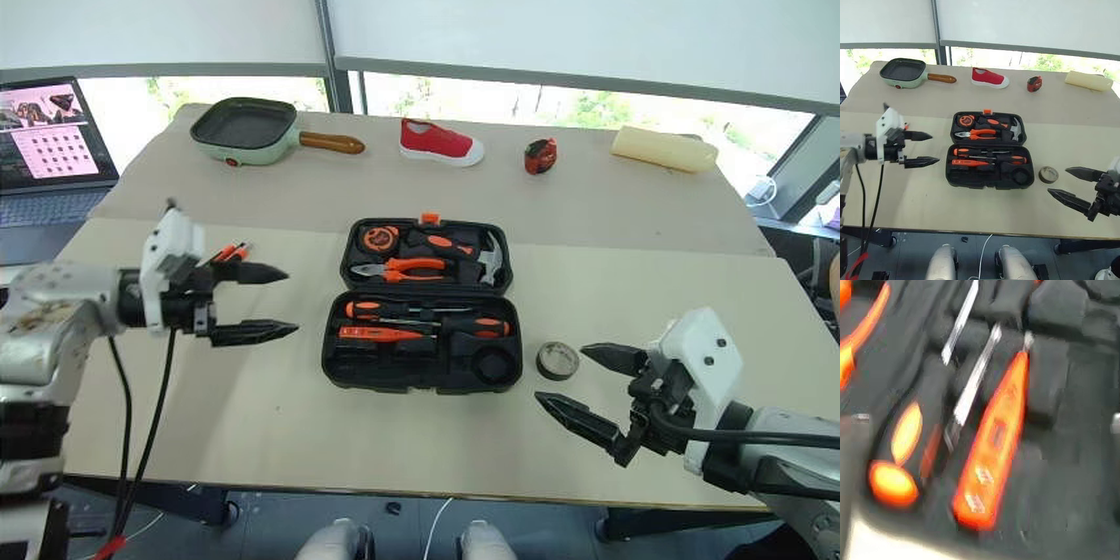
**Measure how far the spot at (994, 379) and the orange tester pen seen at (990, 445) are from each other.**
Straight line: 4.4 centimetres.

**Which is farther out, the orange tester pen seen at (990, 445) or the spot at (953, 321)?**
My answer is the spot at (953, 321).

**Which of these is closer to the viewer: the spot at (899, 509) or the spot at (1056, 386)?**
The spot at (899, 509) is closest.

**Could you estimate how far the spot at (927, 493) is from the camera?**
Estimated at 19.2 centimetres.

